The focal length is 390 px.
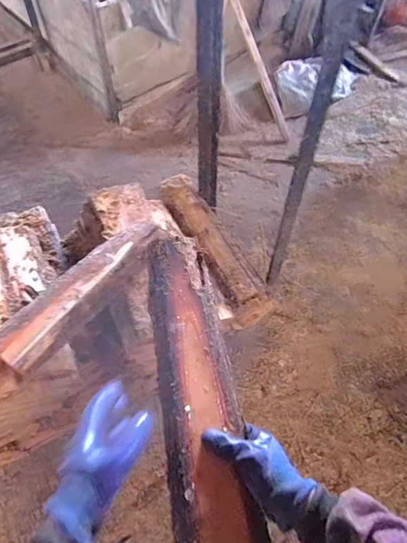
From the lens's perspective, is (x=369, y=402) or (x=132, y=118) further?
(x=132, y=118)

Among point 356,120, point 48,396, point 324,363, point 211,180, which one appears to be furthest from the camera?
point 356,120

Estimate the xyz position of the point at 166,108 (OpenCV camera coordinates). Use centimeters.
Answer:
(-21.3, -93.1, 226.3)

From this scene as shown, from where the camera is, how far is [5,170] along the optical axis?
1998mm

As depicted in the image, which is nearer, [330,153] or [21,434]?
[21,434]

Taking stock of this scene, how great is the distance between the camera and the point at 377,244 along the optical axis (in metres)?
1.855

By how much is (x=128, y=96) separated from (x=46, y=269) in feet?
4.815

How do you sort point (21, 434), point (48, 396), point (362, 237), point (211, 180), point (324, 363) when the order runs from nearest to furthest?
point (48, 396)
point (21, 434)
point (211, 180)
point (324, 363)
point (362, 237)

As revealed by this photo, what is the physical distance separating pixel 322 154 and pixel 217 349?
1768 mm

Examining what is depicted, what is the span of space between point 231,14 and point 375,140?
1017 mm

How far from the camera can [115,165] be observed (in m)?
2.041

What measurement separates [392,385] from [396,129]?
152.0 centimetres

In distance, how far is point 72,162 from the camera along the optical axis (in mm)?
2036

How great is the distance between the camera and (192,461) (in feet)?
1.573

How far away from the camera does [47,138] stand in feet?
7.069

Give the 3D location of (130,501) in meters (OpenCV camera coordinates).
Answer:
(-0.233, 0.736, 1.211)

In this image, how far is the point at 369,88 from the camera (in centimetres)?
246.0

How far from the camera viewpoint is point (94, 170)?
6.553ft

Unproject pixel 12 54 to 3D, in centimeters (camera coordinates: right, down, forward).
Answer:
(-118.2, -133.7, 239.7)

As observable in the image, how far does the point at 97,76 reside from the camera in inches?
82.67

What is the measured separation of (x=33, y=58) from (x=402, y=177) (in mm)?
2292

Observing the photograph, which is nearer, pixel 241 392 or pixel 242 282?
pixel 242 282

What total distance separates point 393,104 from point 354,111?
11.86 inches
